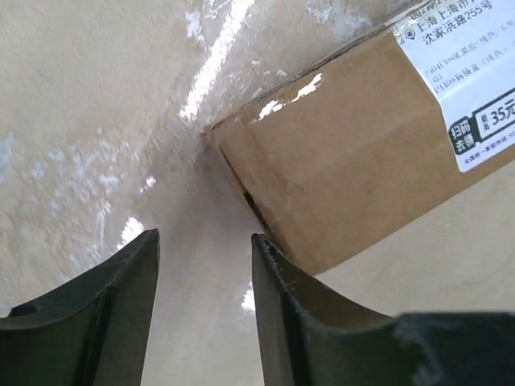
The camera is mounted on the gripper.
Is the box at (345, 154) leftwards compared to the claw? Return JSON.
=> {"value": false}
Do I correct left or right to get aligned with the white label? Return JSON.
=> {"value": "right"}
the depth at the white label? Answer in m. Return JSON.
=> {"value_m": 0.128}
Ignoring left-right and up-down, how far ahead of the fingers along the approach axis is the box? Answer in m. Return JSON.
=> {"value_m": 0.014}
